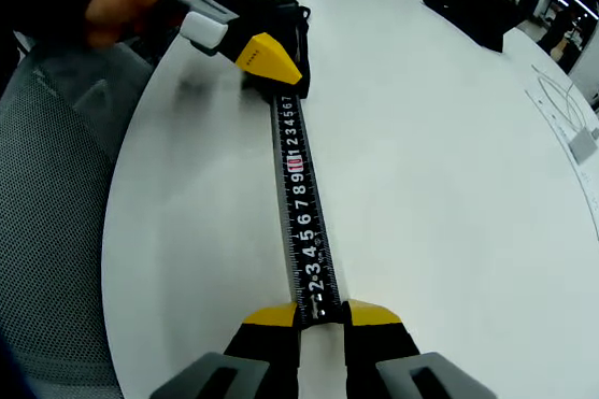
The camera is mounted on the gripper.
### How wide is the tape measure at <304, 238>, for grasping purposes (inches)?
0.9in

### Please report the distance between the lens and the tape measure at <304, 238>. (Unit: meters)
0.127m

